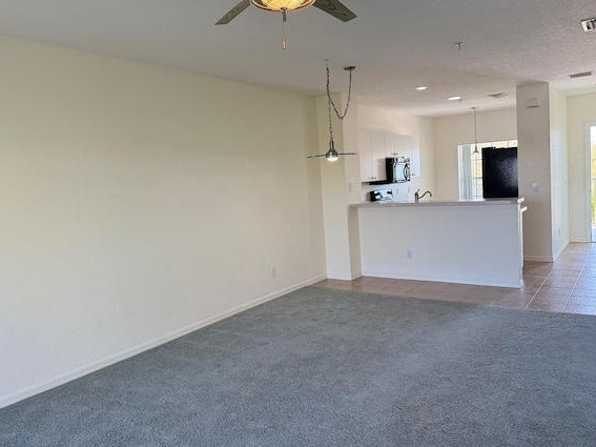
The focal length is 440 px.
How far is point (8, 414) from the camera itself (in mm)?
2936

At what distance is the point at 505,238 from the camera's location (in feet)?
16.9

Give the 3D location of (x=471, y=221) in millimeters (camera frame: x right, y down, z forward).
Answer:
(2130, -27, 5395)

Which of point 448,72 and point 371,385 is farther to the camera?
point 448,72

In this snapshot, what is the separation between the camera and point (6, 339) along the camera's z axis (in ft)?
10.1

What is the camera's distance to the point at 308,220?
19.4 ft

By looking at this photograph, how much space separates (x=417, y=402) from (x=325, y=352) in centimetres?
101

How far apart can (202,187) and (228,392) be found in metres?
2.17

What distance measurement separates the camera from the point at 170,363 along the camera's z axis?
11.8 feet

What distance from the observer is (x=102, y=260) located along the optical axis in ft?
11.9

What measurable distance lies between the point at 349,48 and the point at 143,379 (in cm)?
315

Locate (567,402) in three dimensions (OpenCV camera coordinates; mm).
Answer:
(1578, 1047, 2577)

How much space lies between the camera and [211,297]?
4.57 meters

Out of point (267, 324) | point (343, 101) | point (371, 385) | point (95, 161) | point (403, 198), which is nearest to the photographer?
point (371, 385)

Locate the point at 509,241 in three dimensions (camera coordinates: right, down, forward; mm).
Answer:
(2475, 208, 5140)

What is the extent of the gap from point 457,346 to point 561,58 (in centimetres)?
322

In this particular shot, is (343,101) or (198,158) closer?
(198,158)

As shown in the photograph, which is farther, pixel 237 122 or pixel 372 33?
pixel 237 122

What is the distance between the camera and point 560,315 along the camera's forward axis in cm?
405

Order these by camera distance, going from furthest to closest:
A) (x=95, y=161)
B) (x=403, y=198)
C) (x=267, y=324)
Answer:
(x=403, y=198) > (x=267, y=324) > (x=95, y=161)

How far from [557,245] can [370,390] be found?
527 cm

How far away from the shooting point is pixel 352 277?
6.14 m

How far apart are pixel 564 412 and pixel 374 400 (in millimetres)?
1065
